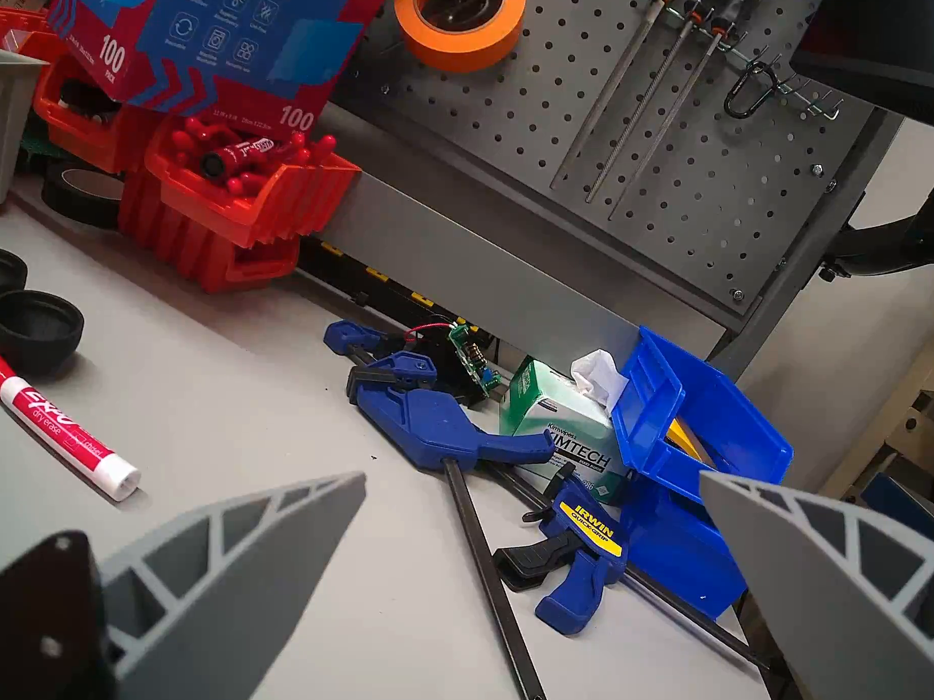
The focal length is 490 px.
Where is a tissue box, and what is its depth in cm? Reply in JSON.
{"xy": [544, 401], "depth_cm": 43.8}
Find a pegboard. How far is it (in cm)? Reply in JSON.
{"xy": [729, 191], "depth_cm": 48.9}
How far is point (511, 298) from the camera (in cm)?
49.5
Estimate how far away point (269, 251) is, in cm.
45.8
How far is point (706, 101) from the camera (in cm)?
46.6
